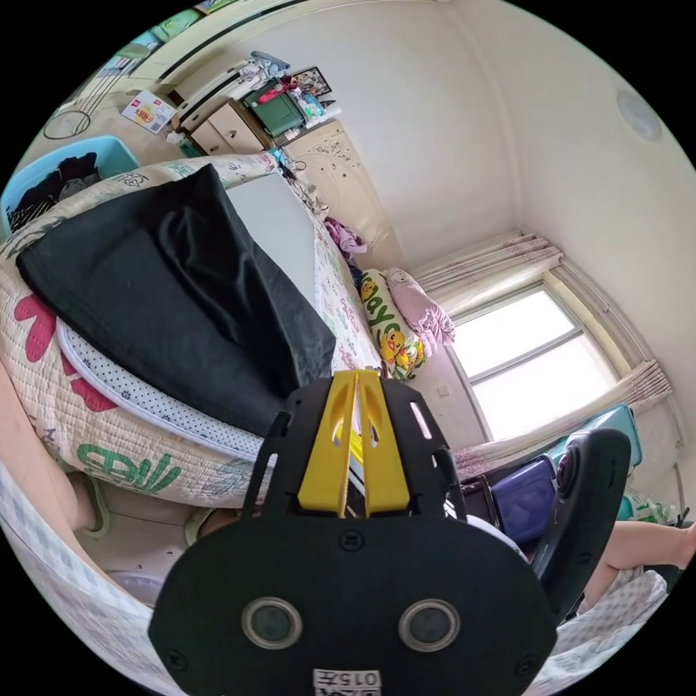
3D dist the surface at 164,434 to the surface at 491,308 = 269 cm
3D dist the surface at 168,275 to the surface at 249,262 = 12 cm
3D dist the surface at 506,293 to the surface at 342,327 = 221 cm
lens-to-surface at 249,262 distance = 30 cm
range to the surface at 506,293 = 208 cm
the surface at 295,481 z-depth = 6 cm
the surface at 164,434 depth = 18 cm
